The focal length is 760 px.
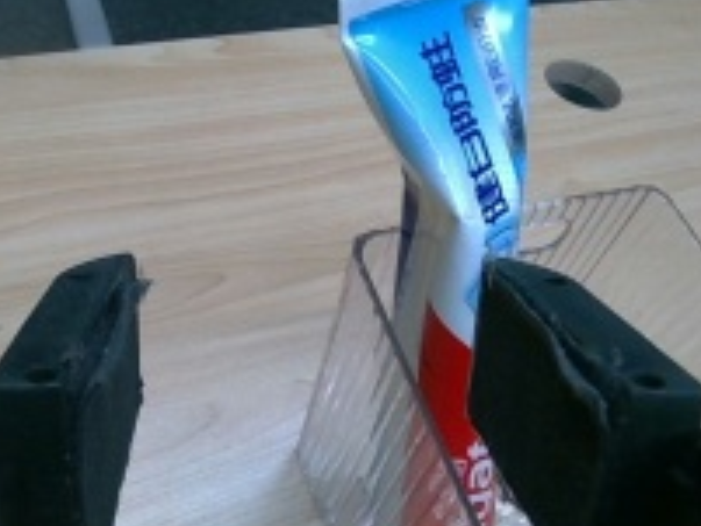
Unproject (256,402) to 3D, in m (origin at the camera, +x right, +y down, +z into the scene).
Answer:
(-0.038, 0.056, 0.300)

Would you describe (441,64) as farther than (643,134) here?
No

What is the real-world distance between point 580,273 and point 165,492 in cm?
16.4

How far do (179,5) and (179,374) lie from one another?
1431mm

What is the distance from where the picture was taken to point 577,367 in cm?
8.2

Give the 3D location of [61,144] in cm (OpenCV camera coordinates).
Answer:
(-14.4, -5.9, 36.1)

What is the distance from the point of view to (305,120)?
41.7 cm

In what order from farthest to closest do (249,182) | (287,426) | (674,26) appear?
(674,26) → (249,182) → (287,426)

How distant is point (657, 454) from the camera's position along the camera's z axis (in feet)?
0.248

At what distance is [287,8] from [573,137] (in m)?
1.305

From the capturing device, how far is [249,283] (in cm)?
33.6

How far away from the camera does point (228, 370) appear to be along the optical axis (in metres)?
0.305

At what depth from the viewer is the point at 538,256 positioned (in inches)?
10.07

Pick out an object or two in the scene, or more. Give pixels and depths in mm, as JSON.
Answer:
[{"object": "tube", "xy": [451, 130], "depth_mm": 166}, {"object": "holder", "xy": [378, 472], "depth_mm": 218}]

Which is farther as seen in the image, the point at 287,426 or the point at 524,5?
the point at 287,426

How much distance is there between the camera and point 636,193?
249mm

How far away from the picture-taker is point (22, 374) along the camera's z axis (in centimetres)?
6.9

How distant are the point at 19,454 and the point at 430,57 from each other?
0.124 metres
